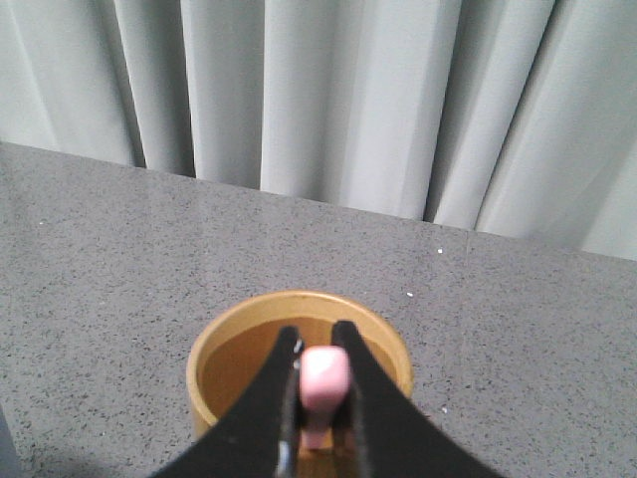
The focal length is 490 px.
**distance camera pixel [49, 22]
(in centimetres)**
Roughly 51.5 centimetres

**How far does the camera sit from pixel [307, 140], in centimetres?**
Roughly 53.4 centimetres

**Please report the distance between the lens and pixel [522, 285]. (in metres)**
Roughly 0.445 metres

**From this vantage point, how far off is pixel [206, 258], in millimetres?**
Roughly 447 millimetres

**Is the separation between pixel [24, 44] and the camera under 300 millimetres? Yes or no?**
No

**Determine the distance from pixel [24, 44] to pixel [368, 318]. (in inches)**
Roughly 21.0 inches

